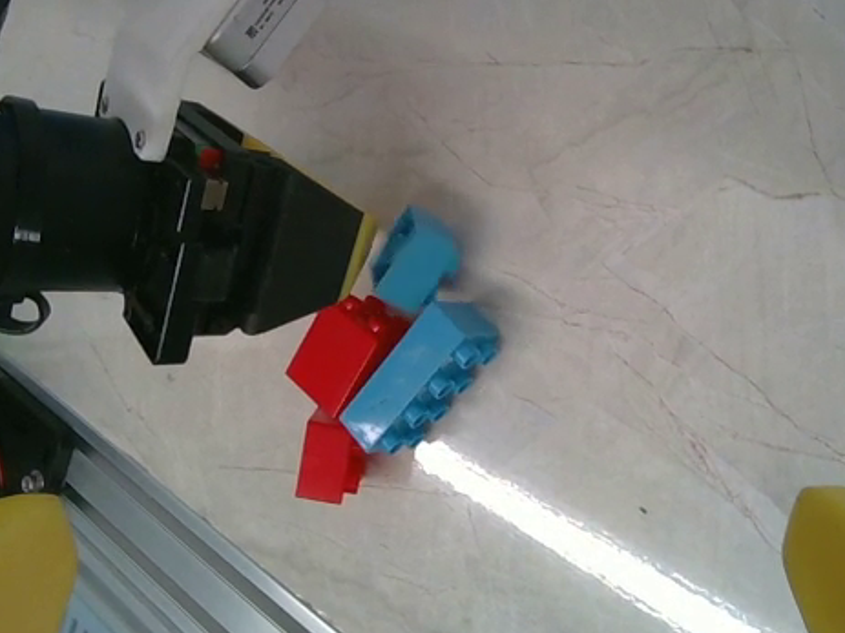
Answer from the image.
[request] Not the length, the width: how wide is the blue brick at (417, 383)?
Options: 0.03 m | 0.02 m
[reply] 0.03 m
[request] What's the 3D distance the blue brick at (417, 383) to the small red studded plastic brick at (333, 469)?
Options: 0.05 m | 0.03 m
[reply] 0.05 m
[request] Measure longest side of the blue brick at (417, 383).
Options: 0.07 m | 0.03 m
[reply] 0.07 m
